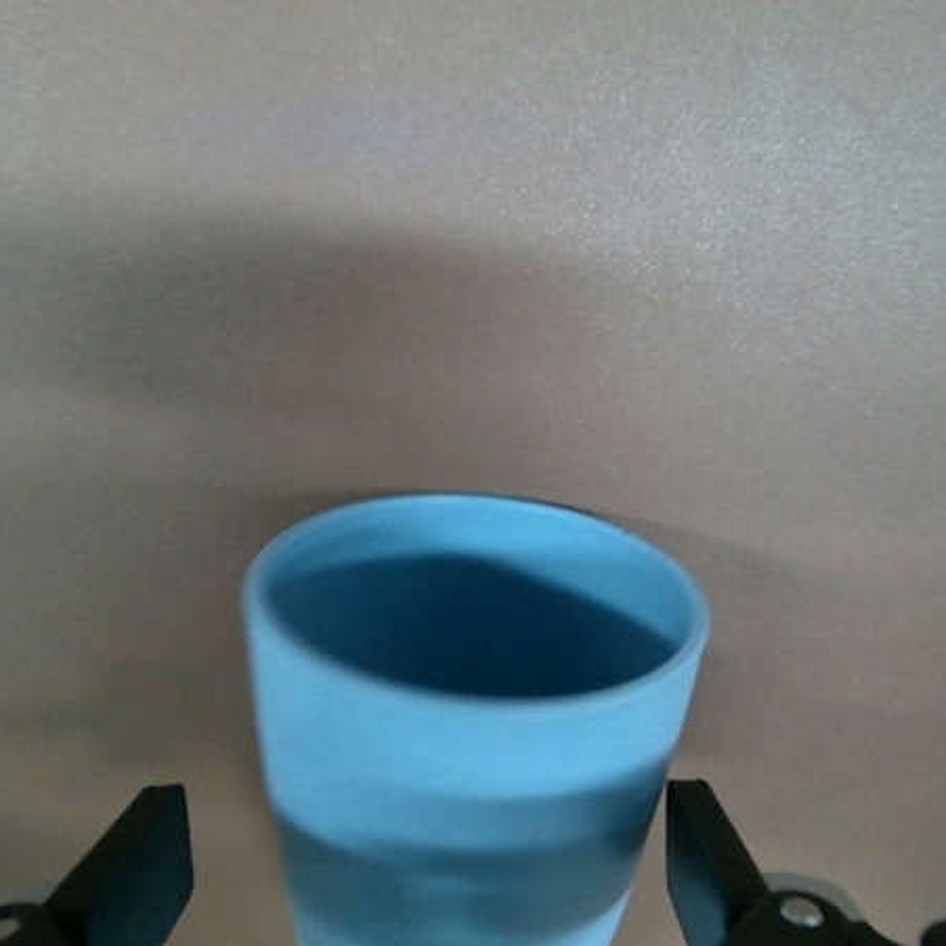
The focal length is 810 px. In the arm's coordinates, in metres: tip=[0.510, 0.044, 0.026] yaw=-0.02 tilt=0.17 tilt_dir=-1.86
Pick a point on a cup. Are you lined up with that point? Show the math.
Cup: at (475, 714)
Going straight down, the gripper lands at: (429, 802)
Offset right in the image: about 0.011 m
Offset up in the image: about 0.043 m
Image right, in the arm's axes = (cos(yaw), sin(yaw)) = (cos(-0.02), sin(-0.02)) = (1.000, -0.020)
Image up, in the arm's axes = (-sin(yaw), cos(yaw)) = (0.020, 1.000)
Move = offset right * image right + offset up * image up = 0.011 * (1.000, -0.020) + 0.043 * (0.020, 1.000) = (0.012, 0.043) m
New position = tip + move = (0.510, 0.044) + (0.012, 0.043) = (0.522, 0.087) m
Length of the move = sqrt(0.012^2 + 0.043^2) = 0.045 m
Lined up (within 0.02 m)? 0.045 >= 0.02, so no
